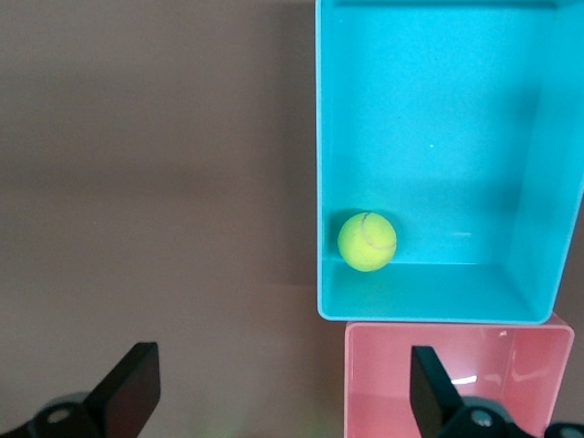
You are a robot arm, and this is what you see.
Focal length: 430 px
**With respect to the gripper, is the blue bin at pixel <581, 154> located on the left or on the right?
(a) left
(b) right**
b

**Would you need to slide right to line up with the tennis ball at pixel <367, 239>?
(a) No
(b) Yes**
b

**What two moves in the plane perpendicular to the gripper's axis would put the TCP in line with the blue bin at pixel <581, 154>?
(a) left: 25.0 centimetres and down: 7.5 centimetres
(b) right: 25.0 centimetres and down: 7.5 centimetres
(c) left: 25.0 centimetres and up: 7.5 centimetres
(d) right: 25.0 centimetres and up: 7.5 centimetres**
d

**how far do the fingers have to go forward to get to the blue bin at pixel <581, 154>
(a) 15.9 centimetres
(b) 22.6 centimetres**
b

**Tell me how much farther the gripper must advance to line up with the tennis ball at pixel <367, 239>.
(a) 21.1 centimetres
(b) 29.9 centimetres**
b

